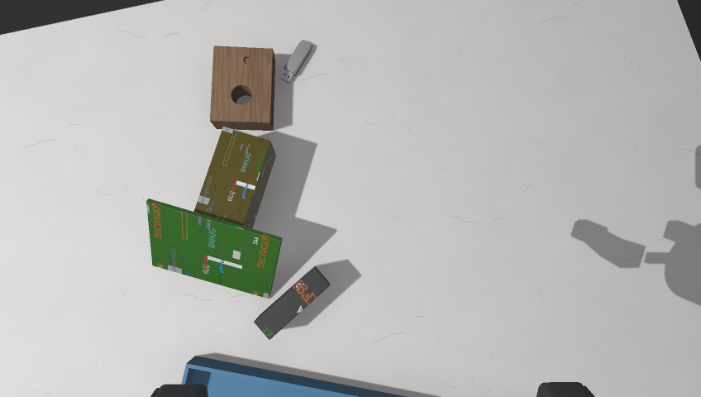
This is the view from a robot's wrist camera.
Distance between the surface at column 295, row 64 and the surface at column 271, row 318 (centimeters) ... 28.1
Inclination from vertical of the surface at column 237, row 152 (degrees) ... 90
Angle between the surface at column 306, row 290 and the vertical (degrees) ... 90
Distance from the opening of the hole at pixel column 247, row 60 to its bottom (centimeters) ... 0.3
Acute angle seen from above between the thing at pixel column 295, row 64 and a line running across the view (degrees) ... 60
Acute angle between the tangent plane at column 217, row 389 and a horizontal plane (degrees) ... 0
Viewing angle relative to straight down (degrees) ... 8
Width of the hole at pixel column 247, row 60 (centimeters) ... 0.9
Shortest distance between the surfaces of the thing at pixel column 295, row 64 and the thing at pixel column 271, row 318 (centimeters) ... 21.1
